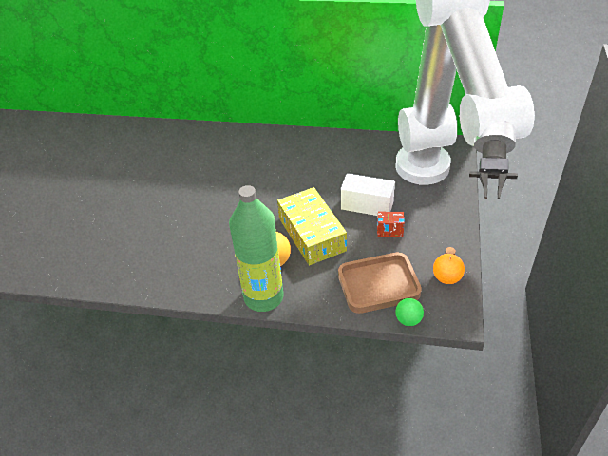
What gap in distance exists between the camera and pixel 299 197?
4.923 ft

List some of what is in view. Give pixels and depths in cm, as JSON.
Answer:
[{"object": "bottle", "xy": [256, 252], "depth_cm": 121.3}, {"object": "ball", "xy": [409, 312], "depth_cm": 126.6}, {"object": "block", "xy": [367, 195], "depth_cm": 149.5}, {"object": "box", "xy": [390, 224], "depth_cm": 145.1}]

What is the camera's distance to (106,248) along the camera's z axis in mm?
1504

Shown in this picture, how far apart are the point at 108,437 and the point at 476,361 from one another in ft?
3.764

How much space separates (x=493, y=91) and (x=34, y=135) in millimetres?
1302

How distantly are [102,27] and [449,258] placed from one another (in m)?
1.089

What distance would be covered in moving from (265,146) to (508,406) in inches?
41.29

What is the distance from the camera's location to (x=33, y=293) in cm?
141.9

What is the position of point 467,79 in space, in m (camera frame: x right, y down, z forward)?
(0.329, -0.298, 1.261)

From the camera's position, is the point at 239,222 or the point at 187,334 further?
the point at 187,334

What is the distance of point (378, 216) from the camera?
4.805 ft

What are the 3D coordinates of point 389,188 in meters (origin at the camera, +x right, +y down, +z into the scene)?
(0.205, -0.094, 1.499)

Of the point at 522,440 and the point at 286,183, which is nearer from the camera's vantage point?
the point at 286,183

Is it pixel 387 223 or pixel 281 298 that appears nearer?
pixel 281 298

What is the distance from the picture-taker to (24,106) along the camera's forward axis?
1.919 meters

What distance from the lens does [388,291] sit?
1366mm

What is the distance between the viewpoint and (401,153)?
163.8 cm

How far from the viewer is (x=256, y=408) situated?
1.908 meters
